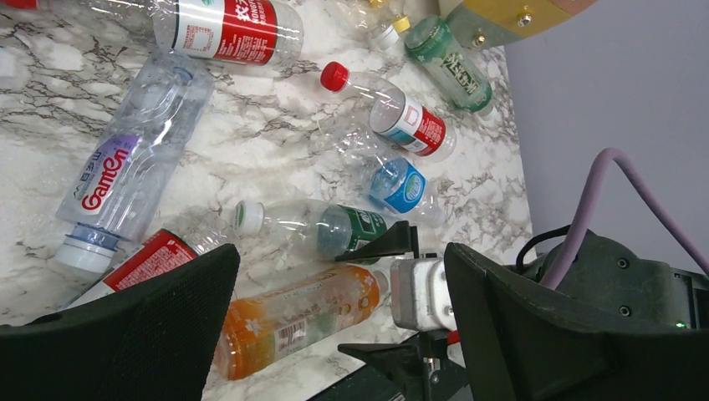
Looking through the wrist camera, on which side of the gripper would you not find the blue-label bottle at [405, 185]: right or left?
left
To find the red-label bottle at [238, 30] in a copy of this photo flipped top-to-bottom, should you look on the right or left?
left
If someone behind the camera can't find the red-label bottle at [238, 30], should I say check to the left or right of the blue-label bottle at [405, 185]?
left
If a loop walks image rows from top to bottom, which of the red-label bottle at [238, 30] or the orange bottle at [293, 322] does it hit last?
the orange bottle
